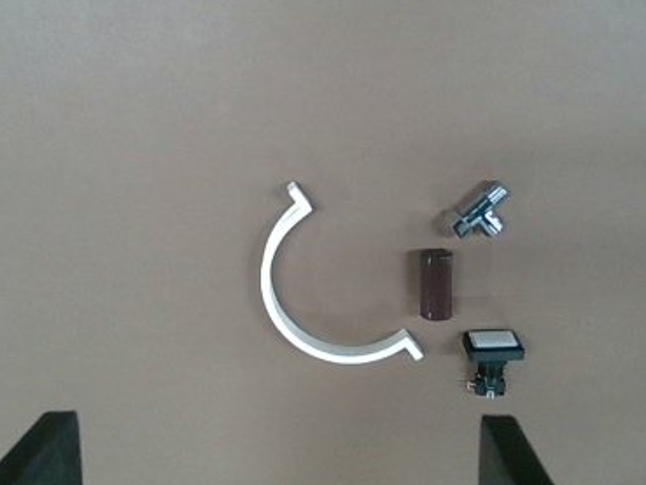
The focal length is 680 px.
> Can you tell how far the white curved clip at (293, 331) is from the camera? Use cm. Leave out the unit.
63.5
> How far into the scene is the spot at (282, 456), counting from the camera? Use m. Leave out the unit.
0.684
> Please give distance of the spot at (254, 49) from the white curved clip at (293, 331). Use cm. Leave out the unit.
25.7
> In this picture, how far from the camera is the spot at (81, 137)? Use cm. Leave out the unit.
59.9
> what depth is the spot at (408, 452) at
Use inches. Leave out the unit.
27.0
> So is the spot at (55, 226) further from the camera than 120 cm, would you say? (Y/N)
N.
